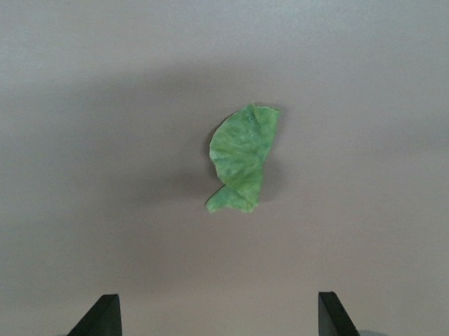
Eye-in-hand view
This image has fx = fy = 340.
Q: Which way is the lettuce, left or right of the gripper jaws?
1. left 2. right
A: 2
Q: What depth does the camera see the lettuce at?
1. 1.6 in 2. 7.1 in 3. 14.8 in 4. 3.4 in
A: 3
